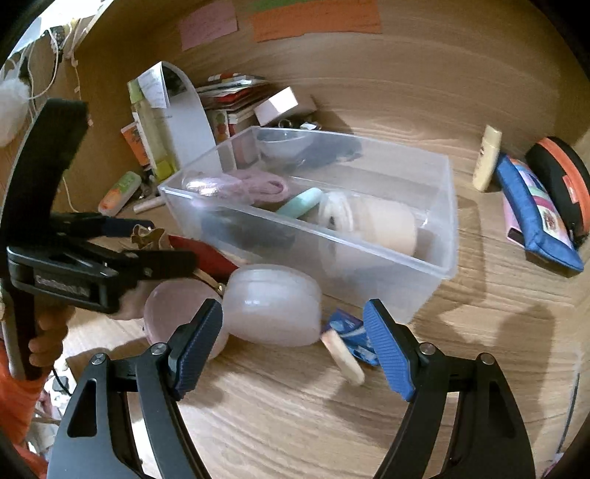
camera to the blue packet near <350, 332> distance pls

~5.9 inches

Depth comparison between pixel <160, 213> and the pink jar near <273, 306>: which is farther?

Pixel <160, 213>

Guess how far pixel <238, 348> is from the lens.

~6.2 inches

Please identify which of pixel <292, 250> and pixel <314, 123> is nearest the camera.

Pixel <292, 250>

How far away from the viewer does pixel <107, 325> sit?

~7.0 inches

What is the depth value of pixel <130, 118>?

~13.0 inches

